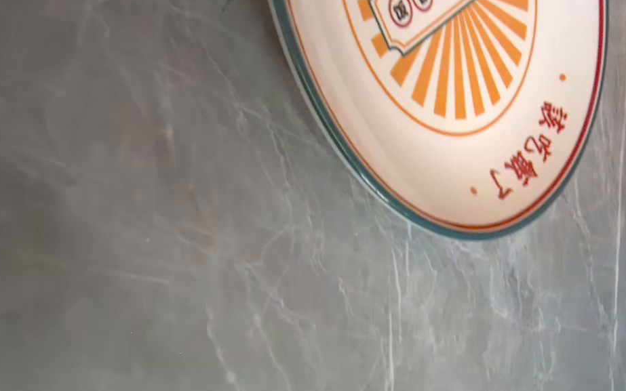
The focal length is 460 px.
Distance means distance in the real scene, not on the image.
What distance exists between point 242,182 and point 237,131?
0.02 m

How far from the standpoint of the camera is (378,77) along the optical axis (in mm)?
181

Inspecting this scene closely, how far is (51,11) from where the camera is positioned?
0.13 m

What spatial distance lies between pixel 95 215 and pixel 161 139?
2.8 centimetres

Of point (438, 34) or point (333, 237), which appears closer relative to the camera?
point (333, 237)

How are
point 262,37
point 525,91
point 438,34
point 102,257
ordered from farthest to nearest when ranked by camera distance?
point 525,91, point 438,34, point 262,37, point 102,257

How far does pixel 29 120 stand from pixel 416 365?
0.17 m

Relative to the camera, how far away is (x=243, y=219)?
15.7 centimetres

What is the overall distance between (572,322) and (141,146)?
26.1cm

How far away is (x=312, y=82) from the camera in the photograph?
5.71 inches

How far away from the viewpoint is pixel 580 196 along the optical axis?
271 millimetres

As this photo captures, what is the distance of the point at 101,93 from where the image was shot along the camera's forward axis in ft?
0.45

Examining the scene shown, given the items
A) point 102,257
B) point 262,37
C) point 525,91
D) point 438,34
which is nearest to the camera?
point 102,257

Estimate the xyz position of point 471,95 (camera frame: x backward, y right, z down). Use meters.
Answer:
(-0.209, 0.074, -0.042)

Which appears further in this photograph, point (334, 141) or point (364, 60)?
point (364, 60)

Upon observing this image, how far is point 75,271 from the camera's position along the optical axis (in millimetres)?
132

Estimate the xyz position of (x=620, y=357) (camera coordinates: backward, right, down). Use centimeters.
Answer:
(-30.0, 22.2, 10.9)

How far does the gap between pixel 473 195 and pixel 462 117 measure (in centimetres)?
3.5

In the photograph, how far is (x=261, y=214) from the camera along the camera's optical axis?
161 millimetres

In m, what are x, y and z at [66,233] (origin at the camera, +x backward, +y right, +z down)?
(-0.131, -0.067, 0.010)

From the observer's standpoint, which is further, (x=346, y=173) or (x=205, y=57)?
(x=346, y=173)

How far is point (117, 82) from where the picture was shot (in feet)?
0.46

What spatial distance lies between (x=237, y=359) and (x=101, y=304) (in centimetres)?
4.6
